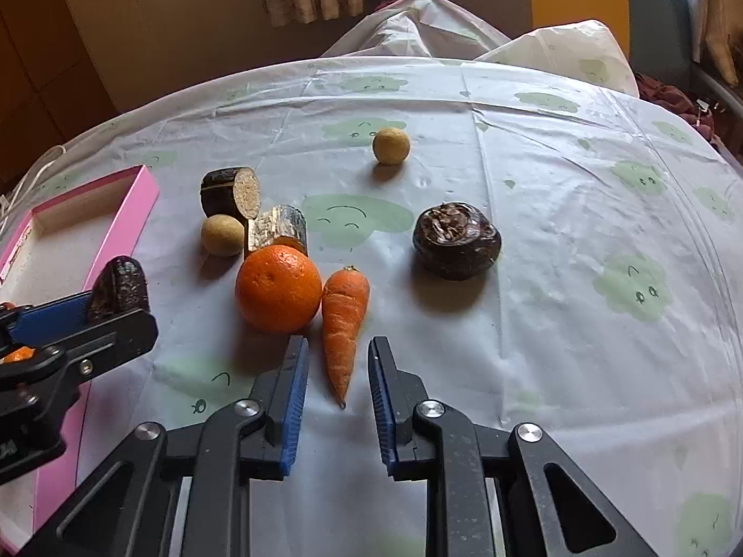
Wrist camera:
Q1. The pink tray seen at (61, 244) would end up on which side, left or right, if the picture were turned through 360°?
A1. left

Q2. Suppose two grippers wait at opposite side edges of the image. Which one, right or left, has the longer reach to the pink tray seen at (61, 244)?
A2. right

Q3. If the image is cropped to the columns between its right edge and the carrot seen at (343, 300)'s center, is the dark wrinkled fruit seen at (455, 242)'s center inside the crop?
A3. yes

